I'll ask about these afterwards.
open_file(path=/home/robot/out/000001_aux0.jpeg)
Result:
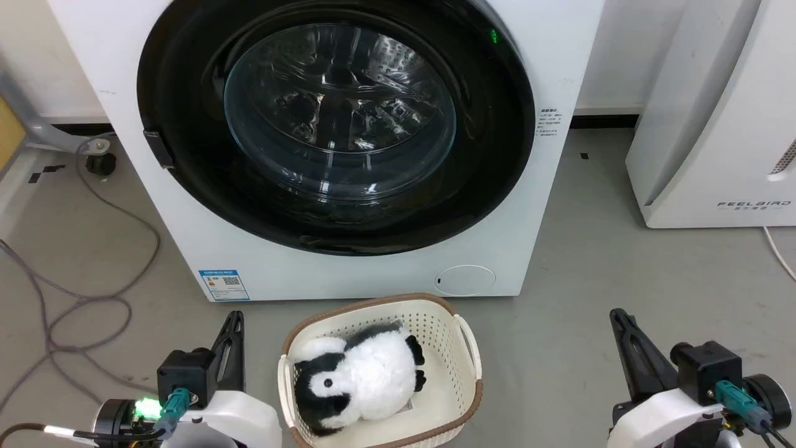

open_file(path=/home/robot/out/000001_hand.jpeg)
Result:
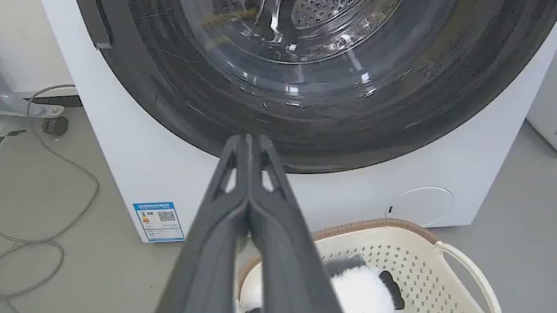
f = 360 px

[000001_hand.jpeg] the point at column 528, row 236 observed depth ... 69.1 centimetres
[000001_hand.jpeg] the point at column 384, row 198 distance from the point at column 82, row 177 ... 69.4 centimetres
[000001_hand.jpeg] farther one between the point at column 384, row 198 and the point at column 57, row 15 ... the point at column 384, row 198
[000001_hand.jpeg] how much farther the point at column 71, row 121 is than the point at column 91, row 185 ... 19.5 centimetres
